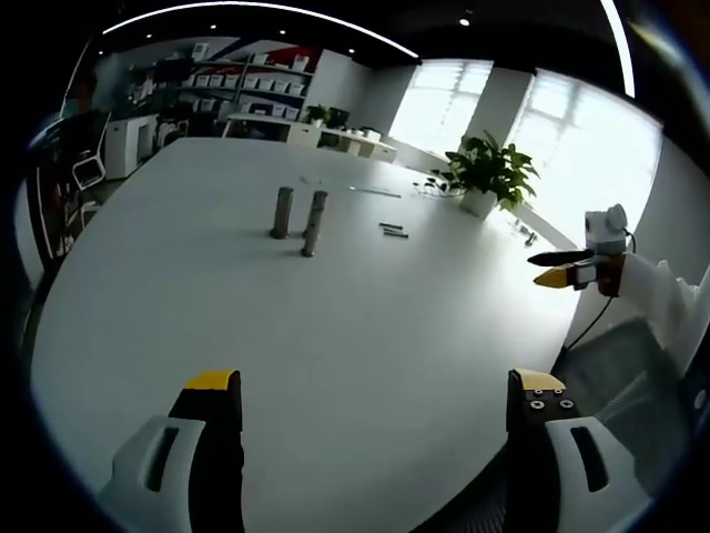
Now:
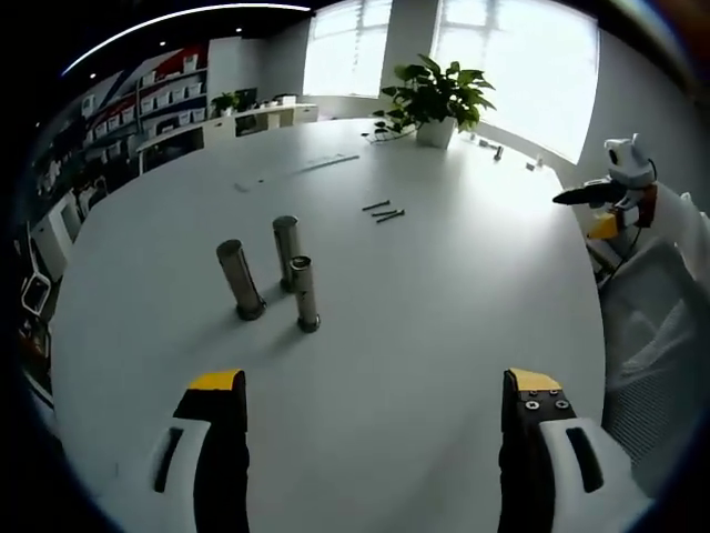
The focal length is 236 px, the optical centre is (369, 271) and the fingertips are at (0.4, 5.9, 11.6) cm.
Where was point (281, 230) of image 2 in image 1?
[317, 196]
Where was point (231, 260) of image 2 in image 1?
[284, 195]
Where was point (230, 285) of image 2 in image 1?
[275, 211]
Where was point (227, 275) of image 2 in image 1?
[278, 203]
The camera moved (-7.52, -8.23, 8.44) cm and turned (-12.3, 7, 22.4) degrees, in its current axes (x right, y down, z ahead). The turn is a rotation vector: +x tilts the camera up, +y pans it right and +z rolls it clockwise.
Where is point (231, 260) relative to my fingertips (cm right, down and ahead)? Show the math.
Match in image 1: (284, 195)
Lens distortion: noticeable, but triangulation still works here
Corrected for the turn = (284, 195) rotated by (12.3, -7, -22.4) degrees = (204, 180)
Disparity in y = 180 − 260 = -80 px
Pixels from centre = 180 − 271 = -91 px
Depth = (focal length × move down − pixels from centre × move ahead) ÷ disparity = (236 × (-8.23) − (-91) × 8.44) ÷ (-80) = (-1942.28 − (-768.04)) ÷ (-80) = -1174.24 ÷ (-80) = 14.7 cm
Right of the camera ≈ -9.9 cm
Down from the camera ≈ -0.8 cm
Offset = (right, down, depth) − fingertips = (-9.9, -0.8, 14.7) − (0.4, 5.9, 11.6) = (-10.3, -6.7, 3.1) cm
Would closing now pinch that exact spot? no
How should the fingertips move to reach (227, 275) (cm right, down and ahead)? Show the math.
Match in image 1: (278, 203)
Lens distortion: noticeable, but triangulation still works here
Corrected for the turn = (278, 203) rotated by (12.3, -7, -22.4) degrees = (202, 192)
Disparity in y = 192 − 275 = -83 px
Pixels from centre = 192 − 271 = -79 px
Depth = (focal length × move down − pixels from centre × move ahead) ÷ disparity = (236 × (-8.23) − (-79) × 8.44) ÷ (-83) = (-1942.28 − (-666.76)) ÷ (-83) = -1275.52 ÷ (-83) = 15.4 cm
Right of the camera ≈ -10.7 cm
Down from the camera ≈ 0.3 cm
Offset = (right, down, depth) − fingertips = (-10.7, 0.3, 15.4) − (0.4, 5.9, 11.6) = (-11.1, -5.6, 3.8) cm
Would closing now pinch that exact spot? no
